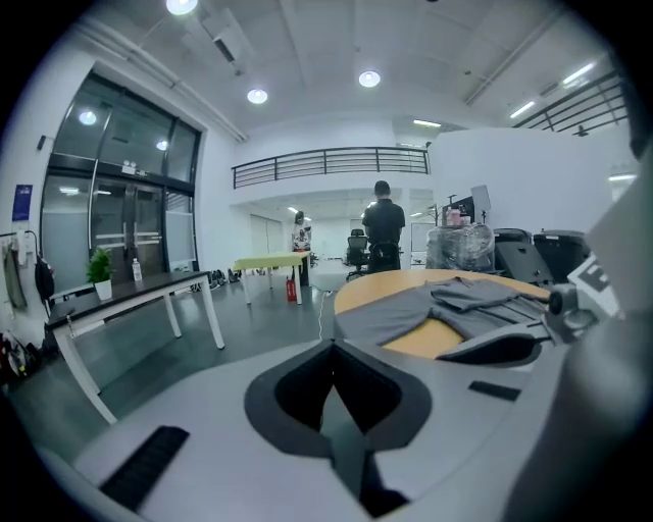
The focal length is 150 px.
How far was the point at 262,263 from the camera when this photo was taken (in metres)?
2.217

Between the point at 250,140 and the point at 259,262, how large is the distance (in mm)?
4869

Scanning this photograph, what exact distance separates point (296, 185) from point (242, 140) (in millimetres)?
2921

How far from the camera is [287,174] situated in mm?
4189

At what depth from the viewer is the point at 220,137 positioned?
336.9cm

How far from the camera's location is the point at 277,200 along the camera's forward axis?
4706 millimetres

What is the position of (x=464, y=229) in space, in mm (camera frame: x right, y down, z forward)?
(1216, -294, 1113)

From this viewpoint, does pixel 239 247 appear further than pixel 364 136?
Yes

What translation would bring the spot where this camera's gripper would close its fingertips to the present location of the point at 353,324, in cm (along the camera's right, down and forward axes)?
(5.1, 10.0, 25.1)

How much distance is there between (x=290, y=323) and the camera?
1.749 m

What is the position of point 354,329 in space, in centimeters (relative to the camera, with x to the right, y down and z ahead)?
(5.8, 15.7, 33.8)

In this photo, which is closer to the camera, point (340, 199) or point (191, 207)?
point (191, 207)

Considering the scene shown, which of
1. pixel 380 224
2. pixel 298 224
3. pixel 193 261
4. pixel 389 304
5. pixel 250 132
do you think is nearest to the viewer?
pixel 389 304

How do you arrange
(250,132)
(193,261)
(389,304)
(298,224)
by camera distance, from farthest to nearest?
(250,132), (193,261), (298,224), (389,304)

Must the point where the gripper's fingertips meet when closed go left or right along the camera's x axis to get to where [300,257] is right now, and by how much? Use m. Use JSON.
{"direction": "left", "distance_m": 0.421}

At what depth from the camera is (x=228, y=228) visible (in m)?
4.359

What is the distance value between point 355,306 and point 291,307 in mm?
1955

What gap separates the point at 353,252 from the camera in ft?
12.338

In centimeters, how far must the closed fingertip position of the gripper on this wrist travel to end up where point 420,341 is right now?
27.4

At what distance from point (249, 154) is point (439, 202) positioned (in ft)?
19.566

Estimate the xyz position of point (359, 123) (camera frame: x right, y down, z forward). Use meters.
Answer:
(0.931, -4.306, 3.782)

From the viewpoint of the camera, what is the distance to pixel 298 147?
4.033 m

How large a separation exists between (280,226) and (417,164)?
7154 mm

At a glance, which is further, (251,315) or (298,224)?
(298,224)

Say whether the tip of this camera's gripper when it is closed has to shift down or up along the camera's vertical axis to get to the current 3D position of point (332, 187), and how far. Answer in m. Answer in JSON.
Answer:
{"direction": "up", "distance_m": 2.145}

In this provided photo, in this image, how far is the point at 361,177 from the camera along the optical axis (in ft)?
12.761

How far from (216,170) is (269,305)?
170.87 inches
